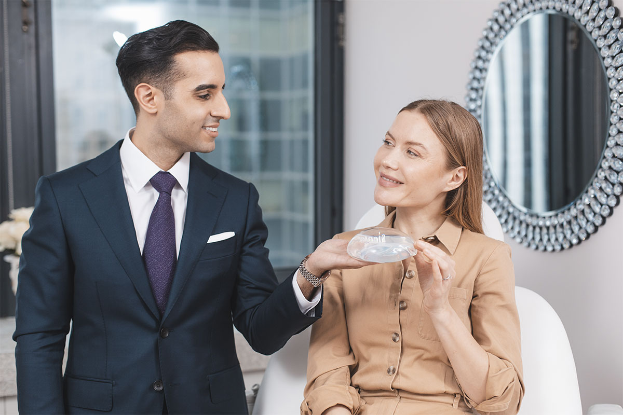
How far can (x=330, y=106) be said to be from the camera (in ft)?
10.5

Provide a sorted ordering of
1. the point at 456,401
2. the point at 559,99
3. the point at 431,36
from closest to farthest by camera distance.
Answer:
the point at 456,401 < the point at 559,99 < the point at 431,36

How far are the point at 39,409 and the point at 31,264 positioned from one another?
1.13 ft

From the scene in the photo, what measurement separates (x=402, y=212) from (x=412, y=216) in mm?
27

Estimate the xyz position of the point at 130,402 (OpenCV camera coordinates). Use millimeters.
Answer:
(-447, 480, 1472)

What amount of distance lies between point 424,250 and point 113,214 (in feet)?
2.55

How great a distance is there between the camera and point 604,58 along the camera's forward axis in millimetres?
1720

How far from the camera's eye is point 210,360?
157 centimetres

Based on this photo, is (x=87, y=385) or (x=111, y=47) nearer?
(x=87, y=385)

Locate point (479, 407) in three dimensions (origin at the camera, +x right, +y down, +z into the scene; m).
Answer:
(0.37, 0.44, 1.32)

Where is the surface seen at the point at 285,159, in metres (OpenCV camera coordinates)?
(-0.14, -0.25, 3.17)

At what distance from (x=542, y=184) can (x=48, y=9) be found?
2.22 m

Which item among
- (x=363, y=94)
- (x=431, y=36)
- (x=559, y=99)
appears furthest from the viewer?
(x=363, y=94)

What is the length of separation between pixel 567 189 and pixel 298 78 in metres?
1.67

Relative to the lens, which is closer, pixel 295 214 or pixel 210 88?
pixel 210 88

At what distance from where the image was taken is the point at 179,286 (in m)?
1.50

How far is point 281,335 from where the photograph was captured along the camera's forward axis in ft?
5.02

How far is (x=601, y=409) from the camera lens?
4.89 feet

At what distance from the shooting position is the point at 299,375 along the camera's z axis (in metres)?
1.67

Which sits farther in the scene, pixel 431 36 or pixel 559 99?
pixel 431 36

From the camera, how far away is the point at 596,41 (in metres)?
1.74

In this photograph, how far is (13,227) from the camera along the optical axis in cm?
239

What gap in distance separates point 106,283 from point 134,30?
1.75 meters
